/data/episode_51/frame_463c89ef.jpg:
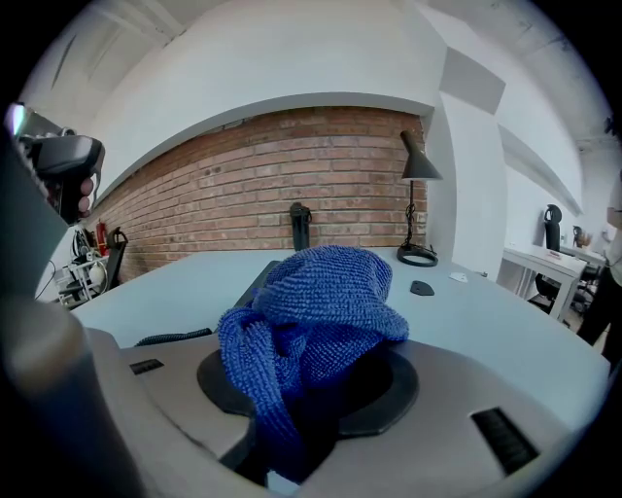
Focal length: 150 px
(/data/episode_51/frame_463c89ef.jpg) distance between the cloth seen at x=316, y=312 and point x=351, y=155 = 71.8 centimeters
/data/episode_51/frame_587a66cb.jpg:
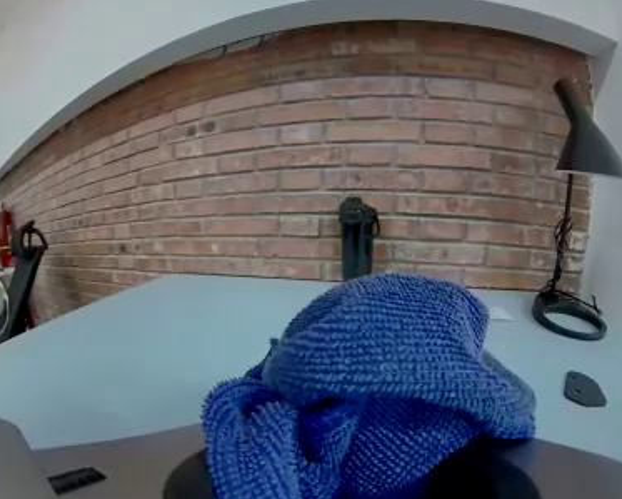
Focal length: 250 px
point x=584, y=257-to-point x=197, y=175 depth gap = 31.5 centimeters
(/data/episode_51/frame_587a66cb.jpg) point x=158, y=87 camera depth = 76.3 centimeters
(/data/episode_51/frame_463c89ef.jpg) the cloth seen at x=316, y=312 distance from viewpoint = 6.1 centimeters
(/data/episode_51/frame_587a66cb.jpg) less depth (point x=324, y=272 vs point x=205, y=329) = point x=205, y=329
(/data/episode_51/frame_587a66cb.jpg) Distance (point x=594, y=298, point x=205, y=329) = 79.2 centimeters
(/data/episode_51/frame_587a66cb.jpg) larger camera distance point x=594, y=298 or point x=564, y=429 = point x=594, y=298
